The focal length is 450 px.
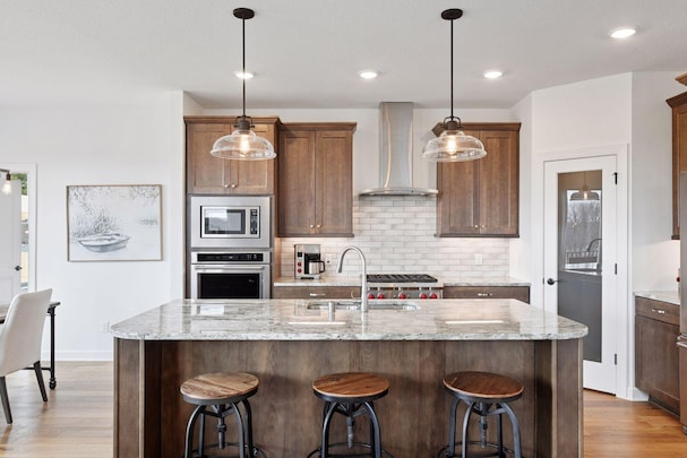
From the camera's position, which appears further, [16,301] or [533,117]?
[533,117]

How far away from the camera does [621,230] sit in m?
3.72

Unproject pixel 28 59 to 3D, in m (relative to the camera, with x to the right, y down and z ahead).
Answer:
(-2.44, -1.32, 3.50)

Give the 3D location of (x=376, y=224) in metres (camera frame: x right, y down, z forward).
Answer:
(0.36, -0.05, 4.89)

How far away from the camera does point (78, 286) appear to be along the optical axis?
480 cm

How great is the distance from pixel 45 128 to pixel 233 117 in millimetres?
2148

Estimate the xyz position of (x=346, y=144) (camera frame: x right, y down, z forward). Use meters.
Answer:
(0.04, -0.87, 4.58)

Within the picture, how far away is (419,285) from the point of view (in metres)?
4.17

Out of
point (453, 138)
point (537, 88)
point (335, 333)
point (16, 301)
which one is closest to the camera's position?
point (335, 333)

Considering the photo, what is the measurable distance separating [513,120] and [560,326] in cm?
316

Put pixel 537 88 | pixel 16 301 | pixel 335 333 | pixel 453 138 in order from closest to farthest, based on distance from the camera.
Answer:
pixel 335 333 → pixel 453 138 → pixel 16 301 → pixel 537 88

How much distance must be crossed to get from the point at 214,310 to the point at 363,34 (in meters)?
2.07

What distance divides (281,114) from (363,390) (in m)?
3.60

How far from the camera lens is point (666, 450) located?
279 cm

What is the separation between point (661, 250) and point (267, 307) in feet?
10.7

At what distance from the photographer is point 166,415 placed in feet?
7.73

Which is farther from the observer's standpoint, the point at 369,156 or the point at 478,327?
the point at 369,156

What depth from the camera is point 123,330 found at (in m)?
2.06

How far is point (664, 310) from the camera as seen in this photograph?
10.9 feet

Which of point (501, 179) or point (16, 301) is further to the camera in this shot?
point (501, 179)

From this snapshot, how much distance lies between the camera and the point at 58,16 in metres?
2.81

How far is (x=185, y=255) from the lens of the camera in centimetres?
426

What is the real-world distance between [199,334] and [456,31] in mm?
2503
